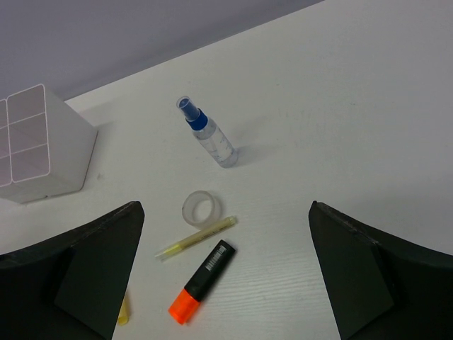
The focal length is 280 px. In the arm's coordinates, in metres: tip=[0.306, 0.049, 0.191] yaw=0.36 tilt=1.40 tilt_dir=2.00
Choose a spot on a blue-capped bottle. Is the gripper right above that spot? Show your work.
Blue-capped bottle: pixel (207, 131)
Where the gripper would land: (295, 271)
Error right in the image ~ -0.071 m
Error up in the image ~ 0.152 m
Image right, in the arm's axes = (cos(yaw), sin(yaw)) = (cos(0.36), sin(0.36)) = (0.936, 0.352)
Image up, in the arm's axes = (-sin(yaw), cos(yaw)) = (-0.352, 0.936)
Move = error right * image right + error up * image up = -0.071 * (0.936, 0.352) + 0.152 * (-0.352, 0.936) = (-0.120, 0.117) m
Goal = tip + move = (0.306, 0.049) + (-0.120, 0.117) = (0.186, 0.166) m
Length of the move = sqrt((-0.120)**2 + 0.117**2) = 0.168 m
Lined up (within 0.02 m)? 0.168 >= 0.02, so no
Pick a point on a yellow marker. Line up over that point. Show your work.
Yellow marker: pixel (230, 221)
Where the gripper would land: (295, 271)
Error right in the image ~ -0.074 m
Error up in the image ~ 0.065 m
Image right, in the arm's axes = (cos(yaw), sin(yaw)) = (cos(0.36), sin(0.36)) = (0.936, 0.352)
Image up, in the arm's axes = (-sin(yaw), cos(yaw)) = (-0.352, 0.936)
Move = error right * image right + error up * image up = -0.074 * (0.936, 0.352) + 0.065 * (-0.352, 0.936) = (-0.092, 0.035) m
Goal = tip + move = (0.306, 0.049) + (-0.092, 0.035) = (0.214, 0.084) m
Length of the move = sqrt((-0.092)**2 + 0.035**2) = 0.098 m
Lined up already (within 0.02 m)? 0.098 >= 0.02, so no
